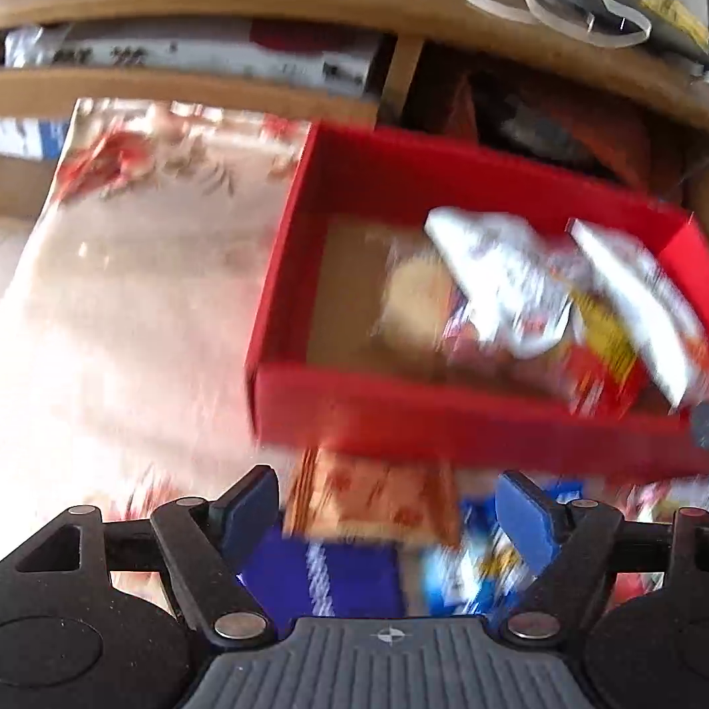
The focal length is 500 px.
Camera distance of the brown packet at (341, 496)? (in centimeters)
Around 21 cm.

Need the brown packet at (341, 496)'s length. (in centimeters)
Around 8 cm.

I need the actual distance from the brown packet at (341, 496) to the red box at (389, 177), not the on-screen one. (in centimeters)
Around 20 cm.

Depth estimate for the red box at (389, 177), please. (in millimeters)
Around 305 mm.

